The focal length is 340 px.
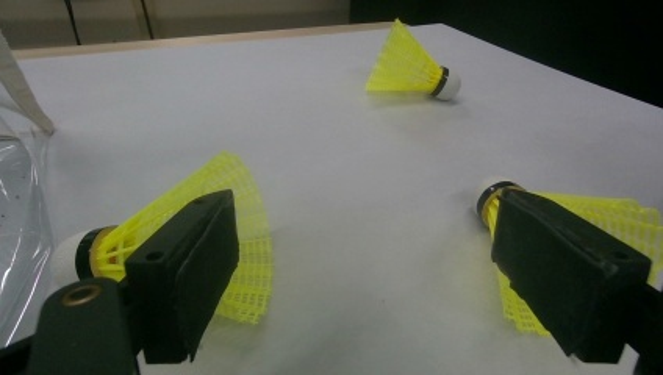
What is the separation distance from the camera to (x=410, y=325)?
14.0 centimetres

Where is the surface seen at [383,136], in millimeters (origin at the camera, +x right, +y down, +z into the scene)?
(40, -38, 254)

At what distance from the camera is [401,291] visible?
0.501 ft

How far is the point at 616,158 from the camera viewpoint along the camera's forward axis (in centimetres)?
25.4

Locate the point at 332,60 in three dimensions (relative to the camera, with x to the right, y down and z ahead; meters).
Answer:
(0.002, -0.139, 0.372)

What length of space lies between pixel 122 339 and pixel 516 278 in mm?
89

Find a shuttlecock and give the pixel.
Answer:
[241, 227]

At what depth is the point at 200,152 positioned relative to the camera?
222 mm

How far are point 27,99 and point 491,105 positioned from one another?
35.1cm

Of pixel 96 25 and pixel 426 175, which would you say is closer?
pixel 426 175

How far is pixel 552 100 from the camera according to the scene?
0.329m

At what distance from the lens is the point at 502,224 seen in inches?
3.73

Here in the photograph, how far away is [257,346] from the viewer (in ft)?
0.424

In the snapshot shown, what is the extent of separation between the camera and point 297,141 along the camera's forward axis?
0.240 metres

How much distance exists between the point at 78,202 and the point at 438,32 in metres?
0.484

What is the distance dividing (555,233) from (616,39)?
70.2 centimetres

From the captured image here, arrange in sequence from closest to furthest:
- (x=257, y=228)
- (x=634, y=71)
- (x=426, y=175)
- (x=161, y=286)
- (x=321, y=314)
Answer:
1. (x=161, y=286)
2. (x=321, y=314)
3. (x=257, y=228)
4. (x=426, y=175)
5. (x=634, y=71)
